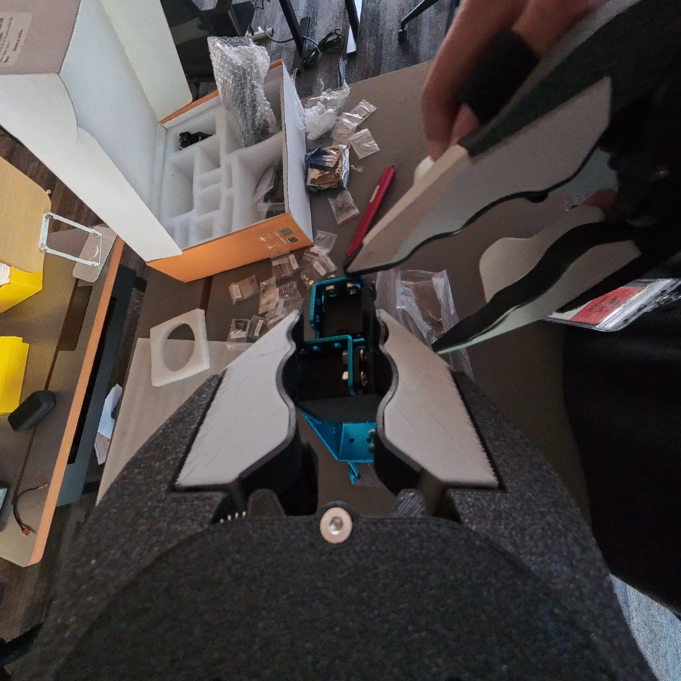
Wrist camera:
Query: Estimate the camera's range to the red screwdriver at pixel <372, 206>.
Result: Around 46.2 centimeters.
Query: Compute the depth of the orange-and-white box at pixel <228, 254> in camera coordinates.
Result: Around 50.0 centimeters.
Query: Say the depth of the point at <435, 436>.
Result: Around 7.3 centimeters.
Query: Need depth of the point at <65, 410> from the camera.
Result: Around 100.1 centimeters.
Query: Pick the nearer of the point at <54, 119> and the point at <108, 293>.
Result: The point at <54, 119>.
